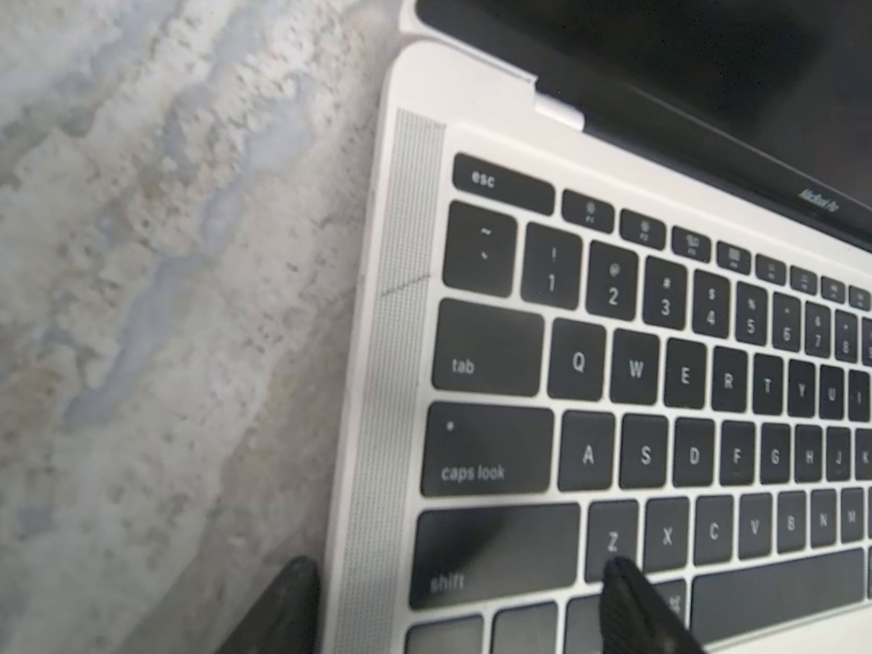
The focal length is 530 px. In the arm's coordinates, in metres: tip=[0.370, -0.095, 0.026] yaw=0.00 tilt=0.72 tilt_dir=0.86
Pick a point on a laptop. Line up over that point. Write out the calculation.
Laptop: pixel (414, 206)
Spot straight below the gripper: (443, 558)
Error right in the image ≈ -0.006 m
Error up in the image ≈ 0.064 m
Image right, in the arm's axes = (cos(yaw), sin(yaw)) = (cos(0.00), sin(0.00)) = (1.000, 0.000)
Image up, in the arm's axes = (-sin(yaw), cos(yaw)) = (0.000, 1.000)
Move = error right × image right + error up × image up = -0.006 × (1.000, 0.000) + 0.064 × (0.000, 1.000) = (-0.006, 0.064) m
New position = tip + move = (0.370, -0.095) + (-0.006, 0.064) = (0.364, -0.031) m
Distance to move = √((-0.006)² + 0.064²) = 0.064 m
Lined up before moving (within 0.02 m)? 0.064 ≥ 0.02, so no
